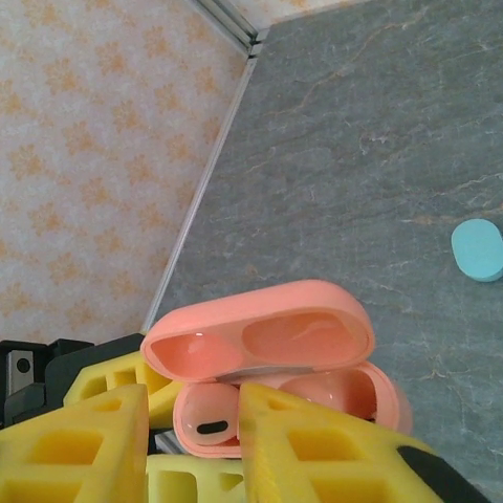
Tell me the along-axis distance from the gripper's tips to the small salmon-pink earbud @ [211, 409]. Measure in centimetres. Approximately 1.3 centimetres.
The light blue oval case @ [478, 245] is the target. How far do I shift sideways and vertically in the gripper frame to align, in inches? Shift 10.6 inches to the right and 3.7 inches down.
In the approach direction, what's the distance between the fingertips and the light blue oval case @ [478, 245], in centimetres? That'd be 27.7 centimetres.
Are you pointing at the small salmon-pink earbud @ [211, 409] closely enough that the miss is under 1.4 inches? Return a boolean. true
